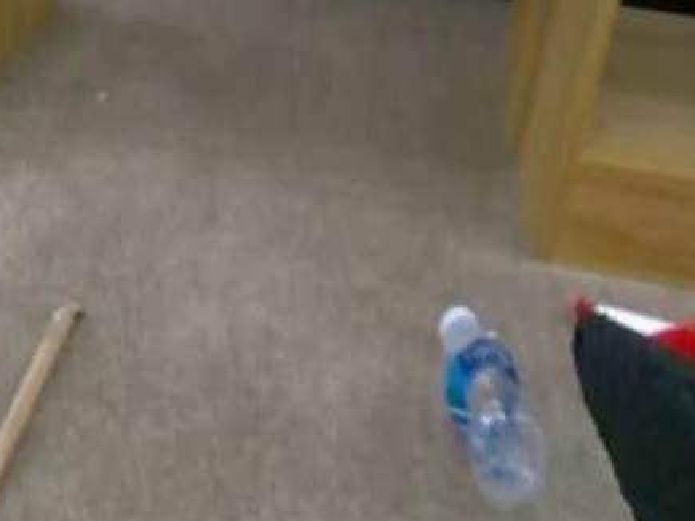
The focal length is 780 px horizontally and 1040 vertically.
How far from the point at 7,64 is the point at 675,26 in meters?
0.851

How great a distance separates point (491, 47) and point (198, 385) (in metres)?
0.745

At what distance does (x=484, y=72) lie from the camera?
1.132 m

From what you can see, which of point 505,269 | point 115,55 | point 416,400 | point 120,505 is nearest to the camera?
point 120,505

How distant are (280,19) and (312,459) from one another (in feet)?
2.348

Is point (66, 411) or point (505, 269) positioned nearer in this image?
point (66, 411)

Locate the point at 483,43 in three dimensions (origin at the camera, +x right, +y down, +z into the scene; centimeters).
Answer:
(19.1, -23.7, 120.8)

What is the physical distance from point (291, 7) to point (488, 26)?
11.97 inches

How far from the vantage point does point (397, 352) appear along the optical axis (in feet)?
2.219

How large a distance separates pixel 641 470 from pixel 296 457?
470 mm

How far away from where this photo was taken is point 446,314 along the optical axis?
2.216 feet

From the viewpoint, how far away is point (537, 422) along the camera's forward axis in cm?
64.3

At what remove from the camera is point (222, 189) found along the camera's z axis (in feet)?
2.691

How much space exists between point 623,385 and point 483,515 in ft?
1.538

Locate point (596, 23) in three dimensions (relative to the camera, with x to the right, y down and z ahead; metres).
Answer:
(0.209, -0.152, 0.725)

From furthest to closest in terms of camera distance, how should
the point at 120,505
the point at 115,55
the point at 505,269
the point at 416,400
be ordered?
the point at 115,55 → the point at 505,269 → the point at 416,400 → the point at 120,505

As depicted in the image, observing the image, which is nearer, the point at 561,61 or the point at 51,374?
the point at 51,374

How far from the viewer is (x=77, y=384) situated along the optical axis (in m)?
0.580

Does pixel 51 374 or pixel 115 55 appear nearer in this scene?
pixel 51 374

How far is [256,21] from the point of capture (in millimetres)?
1160

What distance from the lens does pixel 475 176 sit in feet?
3.005

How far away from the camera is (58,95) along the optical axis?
917 millimetres

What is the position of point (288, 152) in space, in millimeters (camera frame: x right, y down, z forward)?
(-72, -93, 896)
